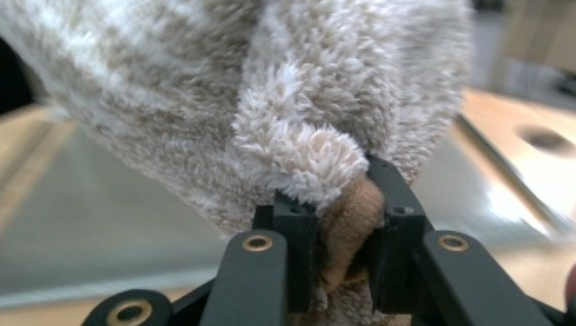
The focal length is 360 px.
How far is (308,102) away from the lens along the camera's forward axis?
0.296 ft

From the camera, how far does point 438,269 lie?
0.206 feet

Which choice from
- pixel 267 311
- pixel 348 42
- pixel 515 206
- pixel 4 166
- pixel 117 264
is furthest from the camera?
pixel 4 166

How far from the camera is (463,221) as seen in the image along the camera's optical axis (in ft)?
0.969

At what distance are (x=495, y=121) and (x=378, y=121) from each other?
0.400m

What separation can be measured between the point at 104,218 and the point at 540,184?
395 millimetres

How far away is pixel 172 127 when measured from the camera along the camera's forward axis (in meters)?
0.107

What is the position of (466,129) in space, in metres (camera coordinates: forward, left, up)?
(0.410, -0.207, 0.039)

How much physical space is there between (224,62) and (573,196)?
0.357m

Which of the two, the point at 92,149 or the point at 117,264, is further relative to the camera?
the point at 92,149

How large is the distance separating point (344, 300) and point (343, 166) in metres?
0.033

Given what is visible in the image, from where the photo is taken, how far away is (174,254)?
0.280m

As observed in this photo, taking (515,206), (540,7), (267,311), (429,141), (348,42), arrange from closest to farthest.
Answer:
(267,311) → (348,42) → (429,141) → (515,206) → (540,7)

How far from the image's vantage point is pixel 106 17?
0.095 m

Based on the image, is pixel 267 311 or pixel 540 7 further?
pixel 540 7

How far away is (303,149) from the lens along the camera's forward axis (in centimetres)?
8.6

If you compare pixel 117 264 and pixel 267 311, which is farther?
pixel 117 264

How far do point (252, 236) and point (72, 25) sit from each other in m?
0.074

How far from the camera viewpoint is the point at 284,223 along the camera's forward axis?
76mm

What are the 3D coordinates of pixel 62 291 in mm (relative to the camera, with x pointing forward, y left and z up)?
(257, 156, -89)

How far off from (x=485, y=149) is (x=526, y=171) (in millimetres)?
46

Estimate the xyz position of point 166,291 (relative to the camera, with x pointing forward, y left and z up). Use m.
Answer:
(0.254, 0.084, -0.089)

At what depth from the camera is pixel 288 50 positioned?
91mm
